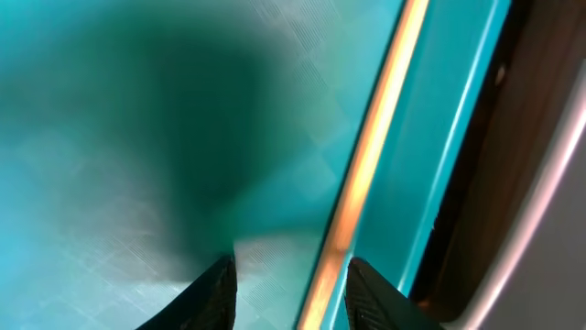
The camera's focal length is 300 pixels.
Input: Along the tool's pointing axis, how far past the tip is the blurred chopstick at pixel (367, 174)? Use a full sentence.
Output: In the pointing direction, the distance still to close between the jaws and the blurred chopstick at pixel (367, 174) is 1.2 centimetres.
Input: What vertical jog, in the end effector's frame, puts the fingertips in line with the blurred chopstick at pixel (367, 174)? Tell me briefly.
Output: Move 2.9 centimetres up.
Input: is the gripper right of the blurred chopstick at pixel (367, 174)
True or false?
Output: false
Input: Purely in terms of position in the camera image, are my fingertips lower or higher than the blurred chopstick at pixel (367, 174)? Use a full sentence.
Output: In the camera image, the fingertips appear lower than the blurred chopstick at pixel (367, 174).
